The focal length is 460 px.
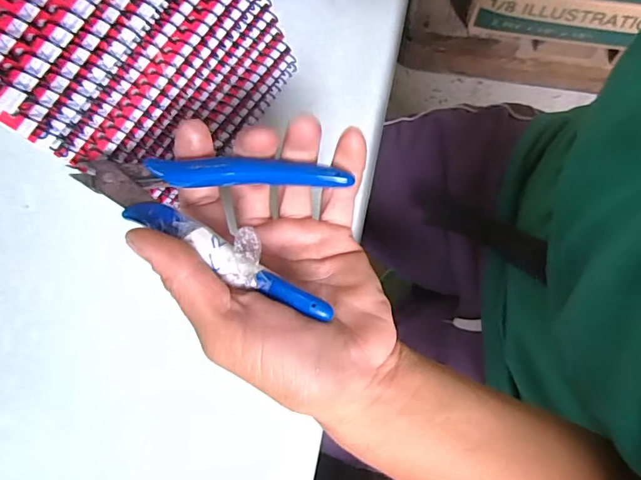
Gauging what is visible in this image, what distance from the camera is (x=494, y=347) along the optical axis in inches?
14.25

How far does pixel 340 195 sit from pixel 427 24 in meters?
0.979

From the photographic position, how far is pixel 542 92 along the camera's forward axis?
1185 millimetres

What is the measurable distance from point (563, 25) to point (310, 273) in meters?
0.978

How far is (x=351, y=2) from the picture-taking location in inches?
12.70

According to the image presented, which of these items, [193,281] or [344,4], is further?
[344,4]

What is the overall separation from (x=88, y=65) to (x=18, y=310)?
19.4cm

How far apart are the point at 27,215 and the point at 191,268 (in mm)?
193

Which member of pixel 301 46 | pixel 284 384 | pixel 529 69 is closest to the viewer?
pixel 284 384

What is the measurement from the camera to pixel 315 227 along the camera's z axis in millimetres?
218

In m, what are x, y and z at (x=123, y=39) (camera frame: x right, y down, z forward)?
(-0.078, -0.080, 0.182)

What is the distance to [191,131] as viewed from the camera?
20.0cm

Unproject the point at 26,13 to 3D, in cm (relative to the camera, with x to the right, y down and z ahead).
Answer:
(-9.3, -7.2, 14.6)

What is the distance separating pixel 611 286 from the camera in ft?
0.711

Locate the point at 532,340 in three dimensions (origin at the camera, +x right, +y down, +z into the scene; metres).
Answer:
(0.146, 0.070, 0.317)

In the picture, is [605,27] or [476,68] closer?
[605,27]

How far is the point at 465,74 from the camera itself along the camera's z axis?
1.163 metres

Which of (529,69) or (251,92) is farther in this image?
(529,69)

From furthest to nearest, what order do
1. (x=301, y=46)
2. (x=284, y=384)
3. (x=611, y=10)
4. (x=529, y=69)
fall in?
(x=529, y=69), (x=611, y=10), (x=301, y=46), (x=284, y=384)

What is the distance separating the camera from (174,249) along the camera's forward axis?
0.582 feet

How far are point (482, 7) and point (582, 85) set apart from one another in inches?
15.26

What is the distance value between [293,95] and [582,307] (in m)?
0.214

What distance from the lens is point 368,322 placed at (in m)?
0.198
